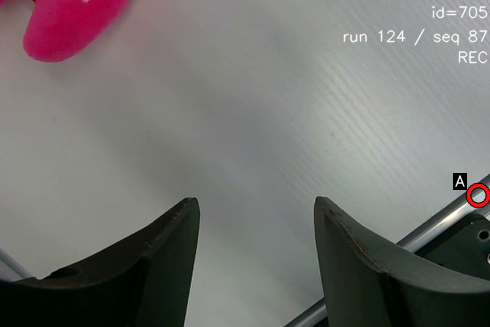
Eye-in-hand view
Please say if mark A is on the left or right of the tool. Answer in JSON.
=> {"answer": "right"}
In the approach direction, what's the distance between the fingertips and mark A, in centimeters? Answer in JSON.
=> {"answer_cm": 7.1}
